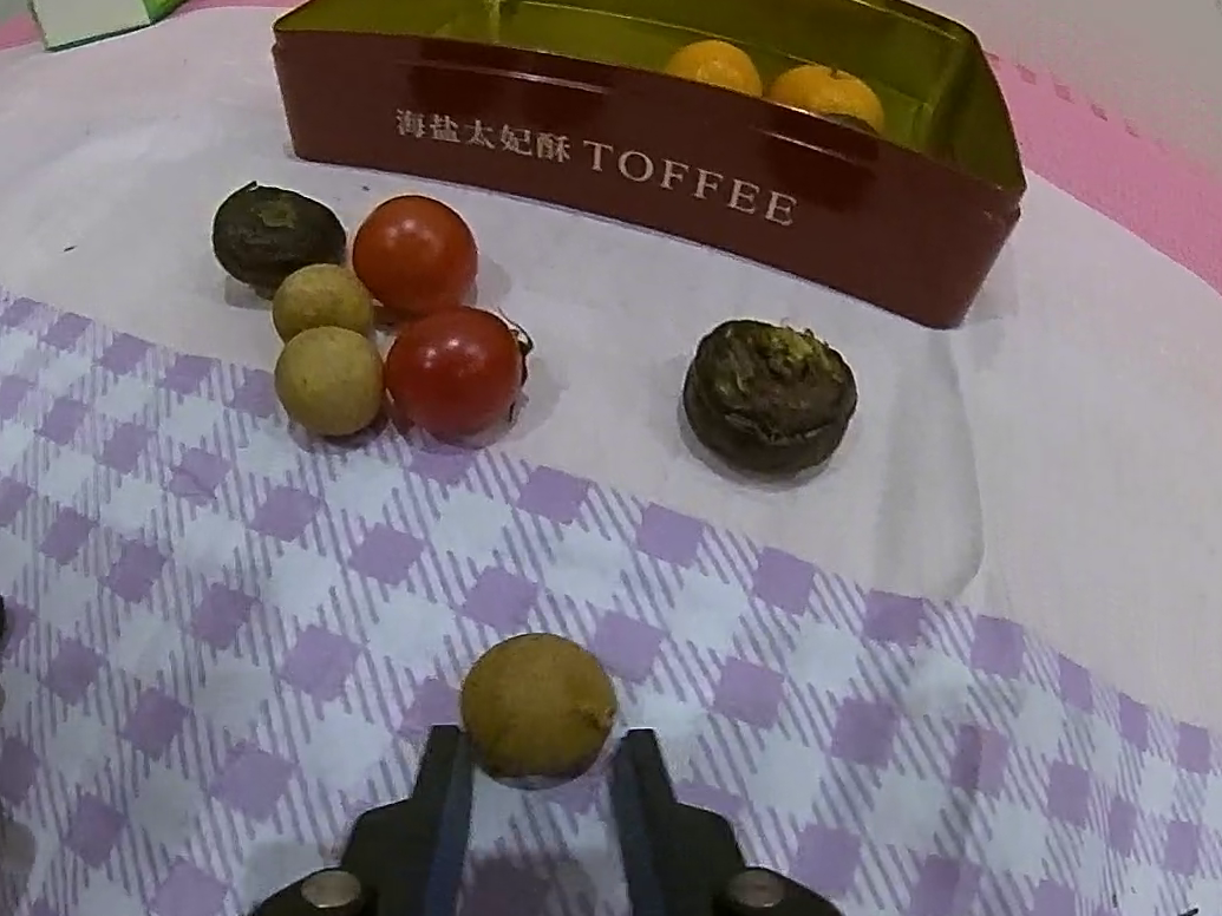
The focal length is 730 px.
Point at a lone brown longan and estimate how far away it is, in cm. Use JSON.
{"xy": [538, 706], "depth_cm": 11.1}
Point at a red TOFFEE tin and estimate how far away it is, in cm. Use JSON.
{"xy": [605, 169], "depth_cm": 18.1}
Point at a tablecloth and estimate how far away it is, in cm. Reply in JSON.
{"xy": [1075, 769], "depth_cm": 12.0}
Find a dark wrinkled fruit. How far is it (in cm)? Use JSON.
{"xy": [276, 231], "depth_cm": 16.5}
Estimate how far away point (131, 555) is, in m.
0.143
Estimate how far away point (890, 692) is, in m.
0.131
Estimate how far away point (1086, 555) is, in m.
0.145
